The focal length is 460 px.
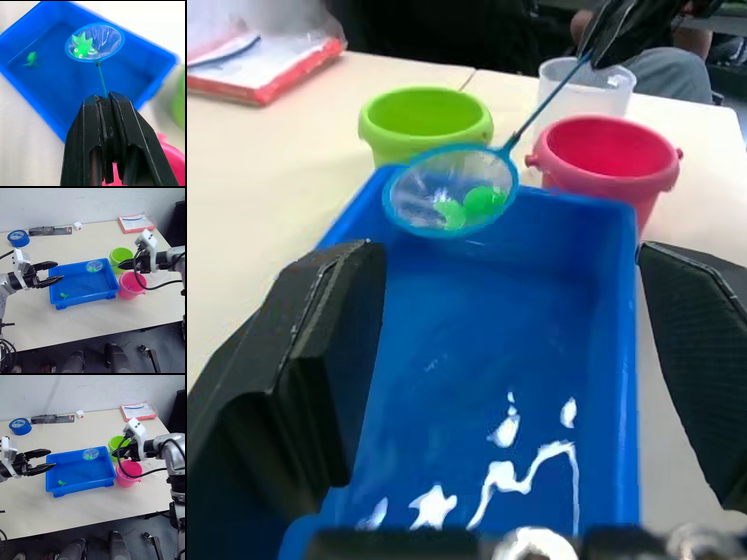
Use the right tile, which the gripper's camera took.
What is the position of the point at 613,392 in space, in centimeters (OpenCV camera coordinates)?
(6.7, 5.2, 20.8)

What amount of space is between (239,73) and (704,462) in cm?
71.8

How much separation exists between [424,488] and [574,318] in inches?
5.86

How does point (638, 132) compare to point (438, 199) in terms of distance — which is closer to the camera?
point (438, 199)

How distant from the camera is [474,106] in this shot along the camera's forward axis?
39.3cm

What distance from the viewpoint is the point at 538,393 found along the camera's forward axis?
0.272m

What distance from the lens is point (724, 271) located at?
0.073 meters

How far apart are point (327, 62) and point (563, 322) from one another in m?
0.645

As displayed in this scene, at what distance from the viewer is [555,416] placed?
260mm

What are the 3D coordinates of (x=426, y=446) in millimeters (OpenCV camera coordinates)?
(-22, 90, 250)

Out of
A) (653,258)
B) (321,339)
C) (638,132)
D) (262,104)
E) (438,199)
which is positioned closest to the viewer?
(321,339)

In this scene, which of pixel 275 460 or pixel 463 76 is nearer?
pixel 275 460

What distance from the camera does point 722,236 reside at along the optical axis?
1.357 ft

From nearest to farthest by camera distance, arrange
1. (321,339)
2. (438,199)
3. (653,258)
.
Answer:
(321,339)
(653,258)
(438,199)

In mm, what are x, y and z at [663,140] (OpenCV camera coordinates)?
(154, -109, 351)

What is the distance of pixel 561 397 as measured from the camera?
26.9 centimetres

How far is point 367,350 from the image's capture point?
0.082m

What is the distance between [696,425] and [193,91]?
2.477 feet

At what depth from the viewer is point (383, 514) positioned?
0.224 meters

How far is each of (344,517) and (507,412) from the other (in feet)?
0.330

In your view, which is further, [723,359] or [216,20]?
[216,20]

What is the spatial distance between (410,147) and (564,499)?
242 millimetres

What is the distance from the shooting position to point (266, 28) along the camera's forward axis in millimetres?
782
